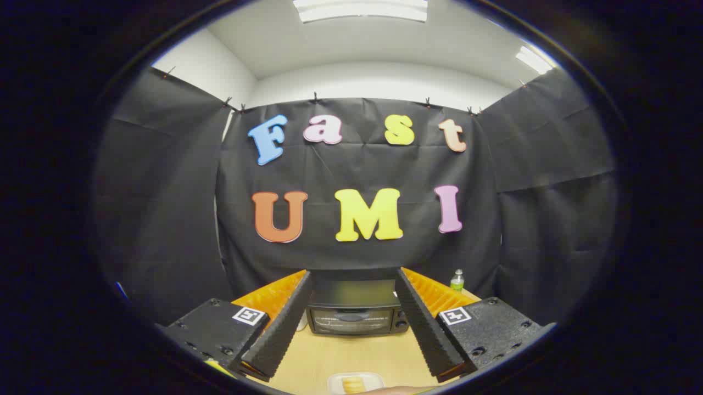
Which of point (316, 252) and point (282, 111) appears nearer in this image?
point (316, 252)

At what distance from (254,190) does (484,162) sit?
1.483m

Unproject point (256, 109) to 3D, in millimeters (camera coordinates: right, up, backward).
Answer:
(-750, 827, -1022)

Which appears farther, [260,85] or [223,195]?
[260,85]

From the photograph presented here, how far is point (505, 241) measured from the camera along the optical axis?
2.765ft

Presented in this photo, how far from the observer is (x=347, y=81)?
131.3cm

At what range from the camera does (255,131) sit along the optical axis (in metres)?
0.989

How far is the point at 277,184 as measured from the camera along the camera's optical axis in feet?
3.051

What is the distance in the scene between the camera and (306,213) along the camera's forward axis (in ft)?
2.968

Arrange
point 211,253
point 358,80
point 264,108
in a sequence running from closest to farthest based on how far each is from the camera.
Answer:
point 211,253
point 264,108
point 358,80

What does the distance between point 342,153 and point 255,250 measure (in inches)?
30.99

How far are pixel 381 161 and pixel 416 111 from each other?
23.17 inches

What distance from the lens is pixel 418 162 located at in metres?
1.014

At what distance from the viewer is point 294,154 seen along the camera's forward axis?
38.33 inches

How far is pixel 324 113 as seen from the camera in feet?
3.451

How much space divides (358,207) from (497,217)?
91.7cm

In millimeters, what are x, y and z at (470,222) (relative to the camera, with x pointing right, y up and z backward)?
(697, -124, -931)

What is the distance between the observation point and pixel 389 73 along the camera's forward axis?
4.422 ft

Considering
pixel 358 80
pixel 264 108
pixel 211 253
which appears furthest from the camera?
pixel 358 80

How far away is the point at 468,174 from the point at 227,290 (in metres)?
1.717

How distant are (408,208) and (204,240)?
1.169m

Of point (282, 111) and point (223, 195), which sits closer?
point (223, 195)

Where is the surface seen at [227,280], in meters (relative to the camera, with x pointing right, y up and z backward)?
(-0.780, -0.526, -0.792)
